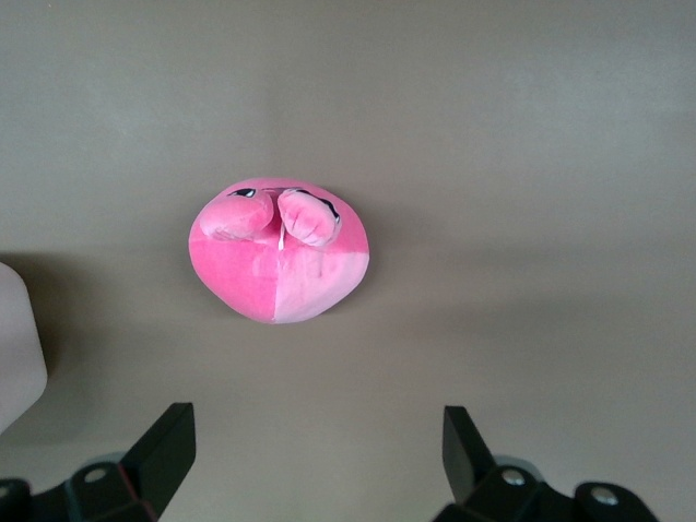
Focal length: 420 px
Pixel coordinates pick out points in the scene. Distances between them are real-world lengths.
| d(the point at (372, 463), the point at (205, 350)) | 279 millimetres. |
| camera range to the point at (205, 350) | 547 millimetres. |
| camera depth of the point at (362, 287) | 534 millimetres. |
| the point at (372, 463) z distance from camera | 589 millimetres. |
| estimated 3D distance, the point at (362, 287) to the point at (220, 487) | 353 millimetres. |
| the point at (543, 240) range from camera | 527 millimetres. |
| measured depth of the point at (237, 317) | 538 millimetres. |
